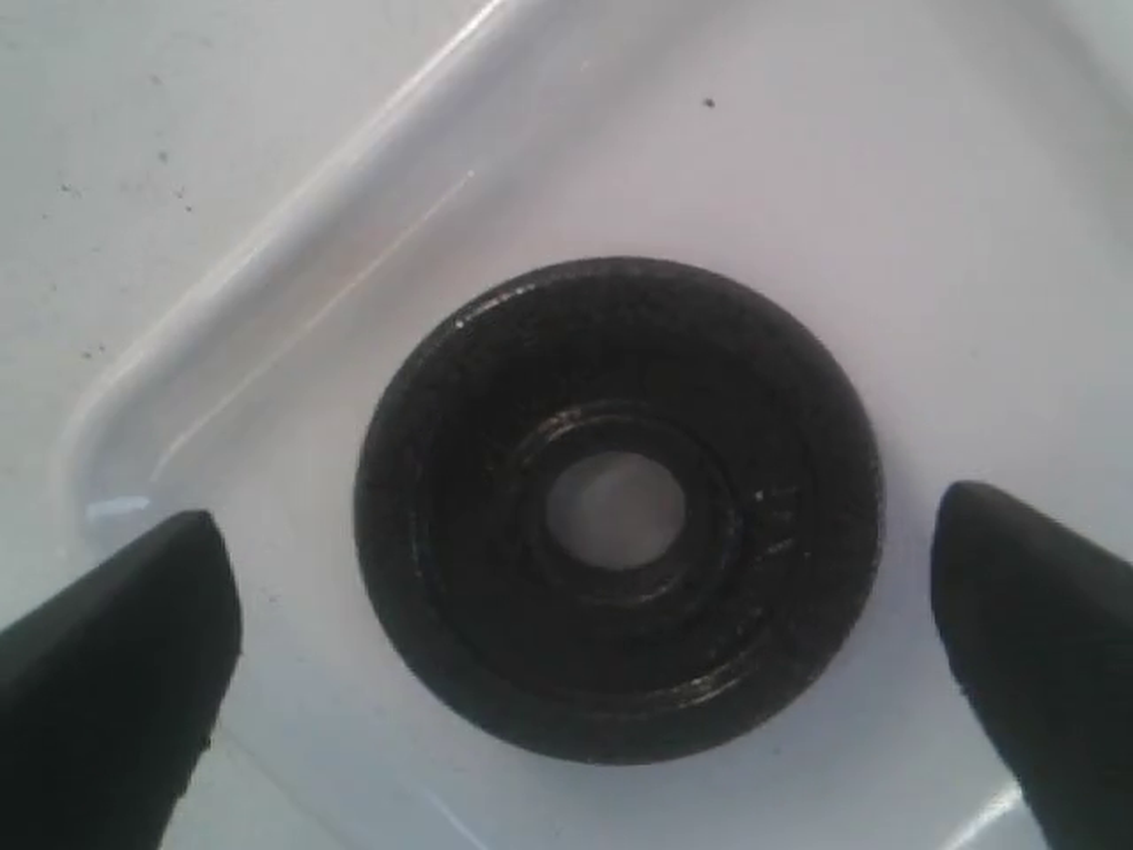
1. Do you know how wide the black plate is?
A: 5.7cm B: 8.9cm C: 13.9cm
B
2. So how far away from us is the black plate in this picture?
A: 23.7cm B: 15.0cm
B
